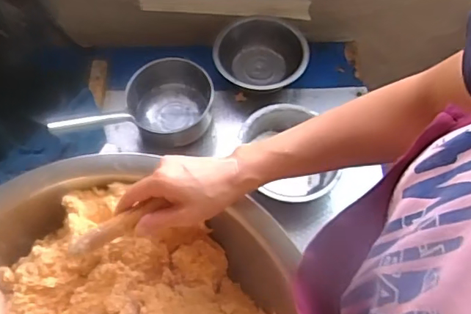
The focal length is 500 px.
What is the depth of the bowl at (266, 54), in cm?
104.2
